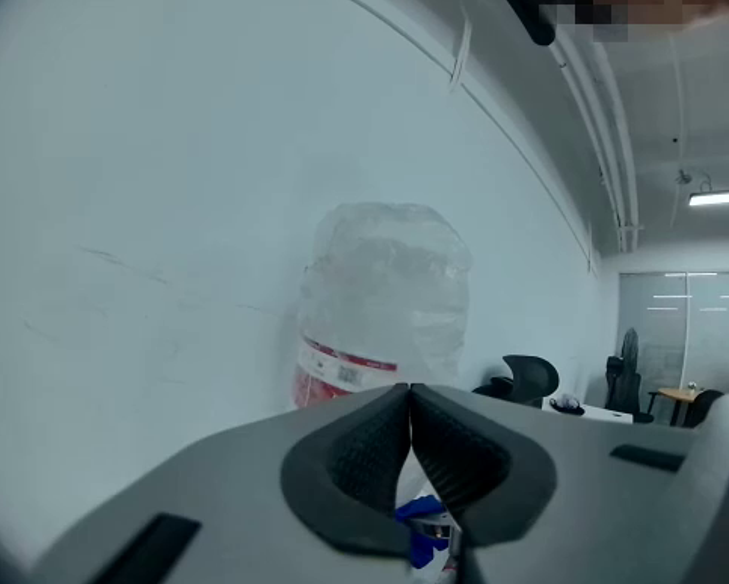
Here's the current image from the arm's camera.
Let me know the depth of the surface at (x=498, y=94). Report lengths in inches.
30.8 in
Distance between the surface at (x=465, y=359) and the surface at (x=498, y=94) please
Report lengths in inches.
50.8 in
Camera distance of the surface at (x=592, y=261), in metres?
1.874 m
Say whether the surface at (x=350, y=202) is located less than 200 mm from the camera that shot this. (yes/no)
no
